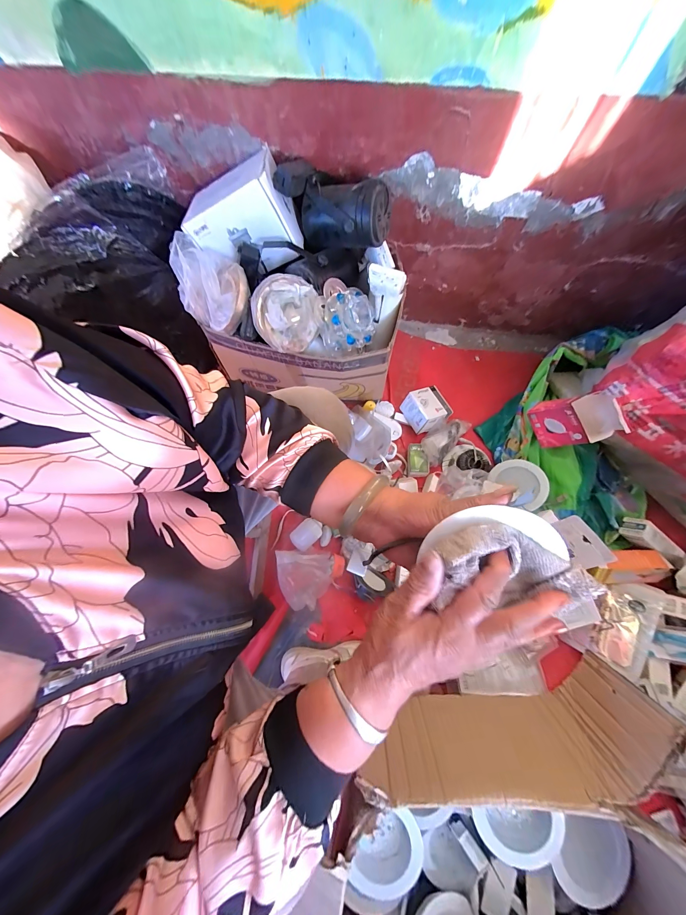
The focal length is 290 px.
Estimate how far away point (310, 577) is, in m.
0.66
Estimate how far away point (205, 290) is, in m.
0.51
